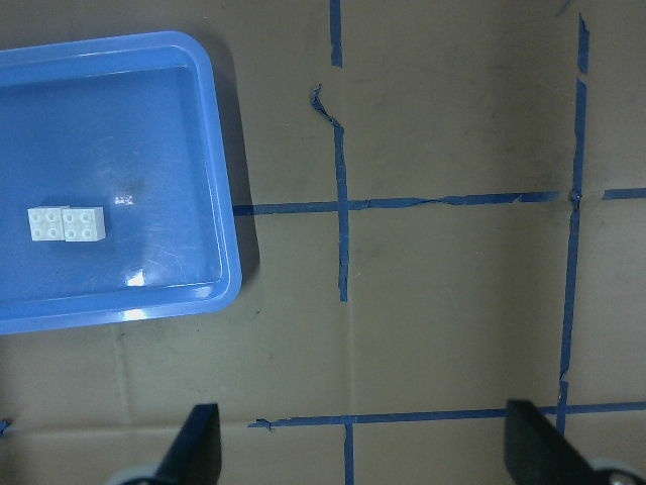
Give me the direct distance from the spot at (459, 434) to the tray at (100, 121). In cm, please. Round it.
Around 51 cm

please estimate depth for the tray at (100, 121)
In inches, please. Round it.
Around 18 in

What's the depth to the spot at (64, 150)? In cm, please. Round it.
Around 47 cm

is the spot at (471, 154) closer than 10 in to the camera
No

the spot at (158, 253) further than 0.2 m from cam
Yes

